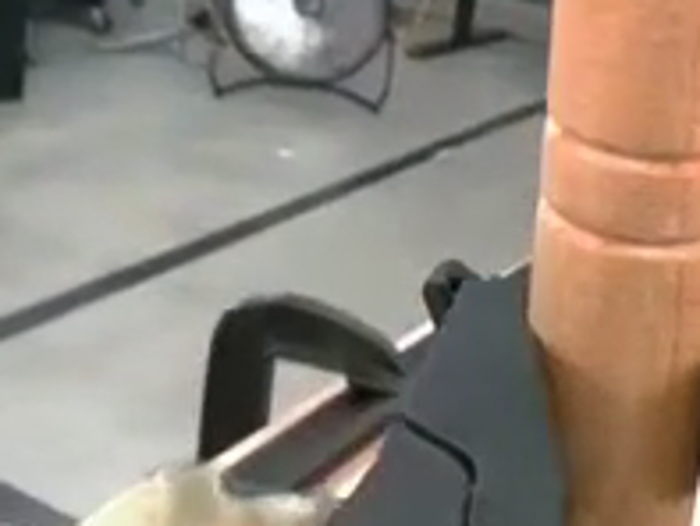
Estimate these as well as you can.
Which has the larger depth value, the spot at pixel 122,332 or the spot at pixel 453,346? spot at pixel 122,332
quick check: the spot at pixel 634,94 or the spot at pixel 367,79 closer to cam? spot at pixel 634,94
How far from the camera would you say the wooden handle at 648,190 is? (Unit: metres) 0.082
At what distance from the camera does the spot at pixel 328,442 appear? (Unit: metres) 0.520
